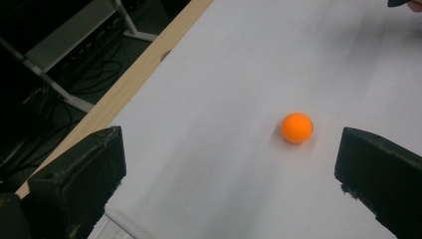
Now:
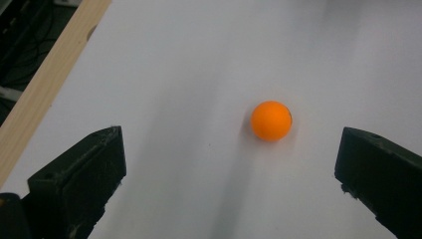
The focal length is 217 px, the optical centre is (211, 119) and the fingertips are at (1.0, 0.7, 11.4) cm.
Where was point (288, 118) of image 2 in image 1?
[310, 126]
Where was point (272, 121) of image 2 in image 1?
[296, 128]
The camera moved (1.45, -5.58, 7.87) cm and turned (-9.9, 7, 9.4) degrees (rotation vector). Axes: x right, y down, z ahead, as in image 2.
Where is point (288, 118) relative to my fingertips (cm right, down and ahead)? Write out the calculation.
Match in image 1: (310, 126)
Lens distortion: small
Without the rotation = (310, 126) rotated by (9.9, -7, -9.4) degrees = (278, 75)
Parallax in y = 75 − 118 = -43 px
Pixels from centre = 75 − 119 = -44 px
Depth = (focal length × move down − pixels from centre × move ahead) ÷ parallax = (217 × (-5.58) − (-44) × 7.87) ÷ (-43) = (-1210.86 − (-346.28)) ÷ (-43) = -864.58 ÷ (-43) = 20.1 cm
Right of the camera = (x − centre x) × depth ÷ focal length = (288 − 211) × 20.1 ÷ 217 = 7.1 cm
Down from the camera = (y − centre y) × depth ÷ focal length = (118 − 119) × 20.1 ÷ 217 = -0.1 cm
Offset = (right, down, depth) − fingertips = (7.1, -0.1, 20.1) − (1.0, 0.7, 11.4) = (6.1, -0.8, 8.7) cm
Between the fingers? no
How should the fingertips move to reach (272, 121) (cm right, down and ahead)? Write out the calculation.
Match in image 1: (296, 128)
Lens distortion: small
Without the rotation = (296, 128) rotated by (9.9, -7, -9.4) degrees = (265, 79)
Parallax in y = 79 − 121 = -42 px
Pixels from centre = 79 − 119 = -40 px
Depth = (focal length × move down − pixels from centre × move ahead) ÷ parallax = (217 × (-5.58) − (-40) × 7.87) ÷ (-42) = (-1210.86 − (-314.8)) ÷ (-42) = -896.06 ÷ (-42) = 21.3 cm
Right of the camera = (x − centre x) × depth ÷ focal length = (272 − 211) × 21.3 ÷ 217 = 6.0 cm
Down from the camera = (y − centre y) × depth ÷ focal length = (121 − 119) × 21.3 ÷ 217 = 0.2 cm
Offset = (right, down, depth) − fingertips = (6.0, 0.2, 21.3) − (1.0, 0.7, 11.4) = (5.0, -0.5, 9.9) cm
Between the fingers? no
